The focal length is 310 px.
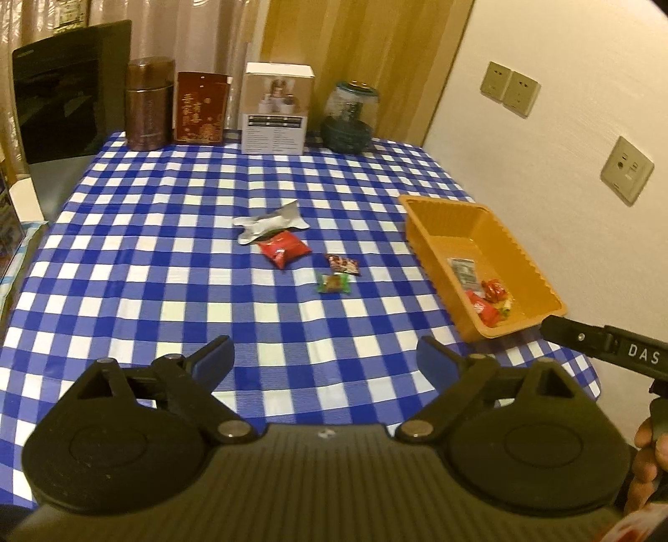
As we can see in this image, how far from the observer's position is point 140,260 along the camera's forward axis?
35.8cm

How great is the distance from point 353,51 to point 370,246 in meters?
0.500

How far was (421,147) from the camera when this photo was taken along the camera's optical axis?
2.858 feet

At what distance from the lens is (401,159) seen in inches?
29.73

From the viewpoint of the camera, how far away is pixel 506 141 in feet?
1.873

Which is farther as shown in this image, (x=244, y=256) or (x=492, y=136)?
(x=492, y=136)

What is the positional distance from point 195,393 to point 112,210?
47.0cm

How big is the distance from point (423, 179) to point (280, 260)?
467mm

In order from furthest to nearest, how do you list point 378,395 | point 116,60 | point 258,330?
1. point 116,60
2. point 258,330
3. point 378,395

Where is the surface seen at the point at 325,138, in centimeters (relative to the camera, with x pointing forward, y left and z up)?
(68.7, -0.1, 29.3)

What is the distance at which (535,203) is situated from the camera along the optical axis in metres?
0.516

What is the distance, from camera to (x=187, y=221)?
0.433 m

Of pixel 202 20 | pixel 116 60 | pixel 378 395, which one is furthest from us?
pixel 202 20

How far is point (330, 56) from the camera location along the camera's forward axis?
61.8cm

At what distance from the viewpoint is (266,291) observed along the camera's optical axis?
1.236 ft

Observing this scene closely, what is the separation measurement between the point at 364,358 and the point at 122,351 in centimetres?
26.5

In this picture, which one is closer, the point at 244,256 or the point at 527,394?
the point at 527,394

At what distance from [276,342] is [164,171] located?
0.403 meters

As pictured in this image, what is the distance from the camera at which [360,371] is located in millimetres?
321

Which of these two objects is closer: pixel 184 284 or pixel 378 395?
pixel 378 395

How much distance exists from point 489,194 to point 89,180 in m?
0.842

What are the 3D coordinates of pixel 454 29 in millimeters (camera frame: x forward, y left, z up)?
(600, -342, 622)

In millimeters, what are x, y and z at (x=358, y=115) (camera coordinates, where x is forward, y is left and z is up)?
(630, -74, 327)
